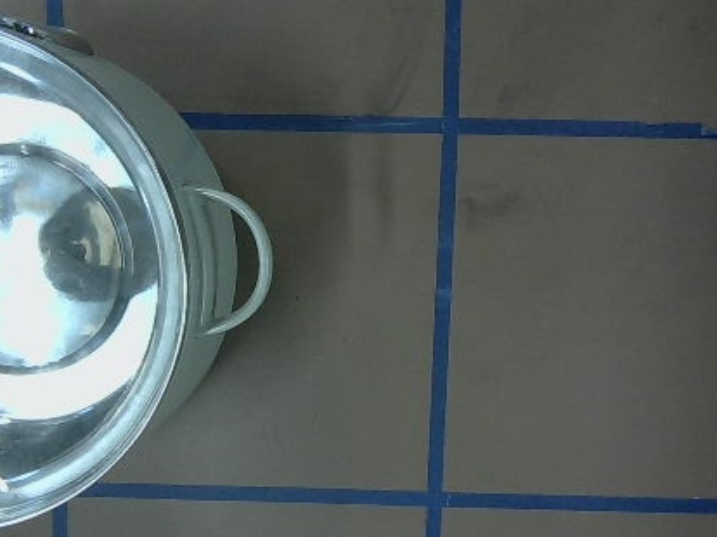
The point at column 350, row 406 and the point at column 302, row 482: distance?
Options: 60 mm | 137 mm | 39 mm | 90 mm
60 mm
Where along the depth axis is the point at column 348, row 428, counting from the camera?
Options: 117 mm | 1071 mm | 512 mm | 244 mm
512 mm
how far away is the point at column 350, row 406 from the camera in this shot
Options: 510 mm | 263 mm | 136 mm | 988 mm
510 mm
I want to know how far the point at column 348, row 428 is from the point at column 239, row 87.
Options: 105 mm | 153 mm | 224 mm | 71 mm
224 mm
Is the point at column 716, row 262 less than 300 mm from the camera?
Options: Yes | No
No
